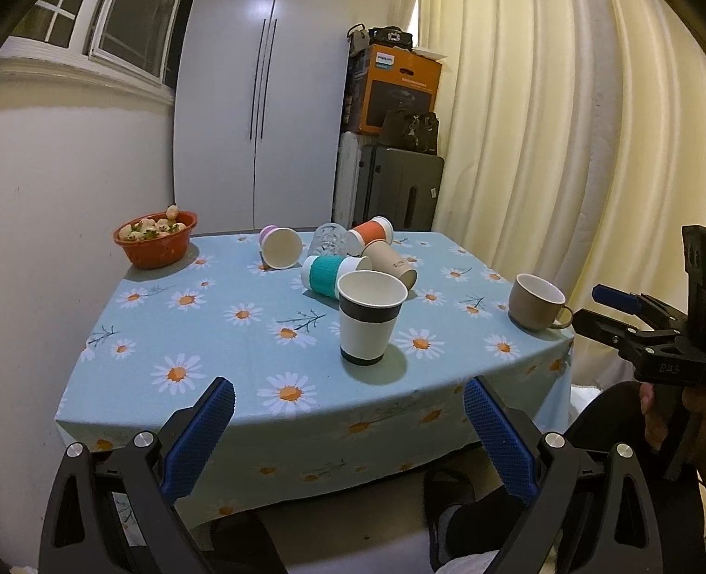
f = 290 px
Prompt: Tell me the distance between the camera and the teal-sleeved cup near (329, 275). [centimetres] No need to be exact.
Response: 41

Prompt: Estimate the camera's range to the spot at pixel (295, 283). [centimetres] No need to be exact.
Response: 47

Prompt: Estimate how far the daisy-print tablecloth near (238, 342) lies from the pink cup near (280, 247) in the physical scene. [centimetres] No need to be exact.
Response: 21

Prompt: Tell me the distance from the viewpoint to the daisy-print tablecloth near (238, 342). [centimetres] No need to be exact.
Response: 33

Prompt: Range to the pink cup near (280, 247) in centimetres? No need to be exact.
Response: 49

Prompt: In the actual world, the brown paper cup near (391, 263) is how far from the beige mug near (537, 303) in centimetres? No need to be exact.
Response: 25

